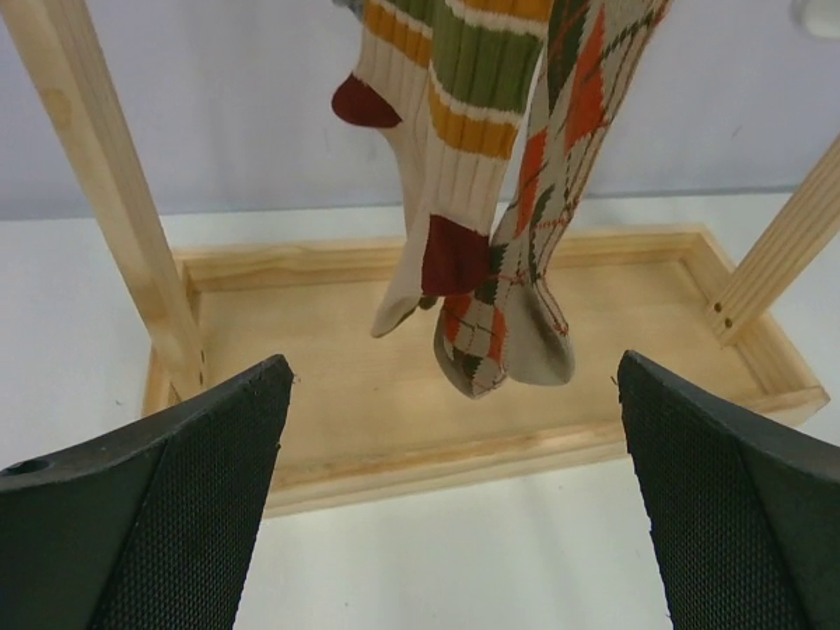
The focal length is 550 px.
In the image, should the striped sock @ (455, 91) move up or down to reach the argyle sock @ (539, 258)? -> Down.
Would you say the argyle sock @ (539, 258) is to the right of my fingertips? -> Yes.
